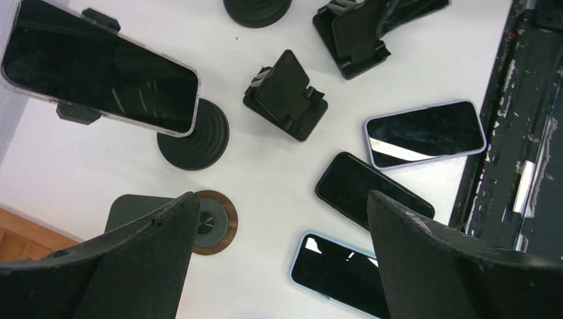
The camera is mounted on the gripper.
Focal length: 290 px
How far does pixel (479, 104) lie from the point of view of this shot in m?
0.393 meters

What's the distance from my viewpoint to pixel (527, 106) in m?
0.383 meters

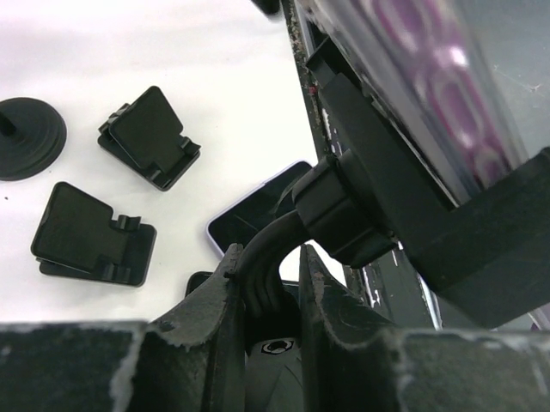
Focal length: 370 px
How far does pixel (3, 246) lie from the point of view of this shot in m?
0.417 meters

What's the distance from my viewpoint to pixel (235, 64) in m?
0.516 meters

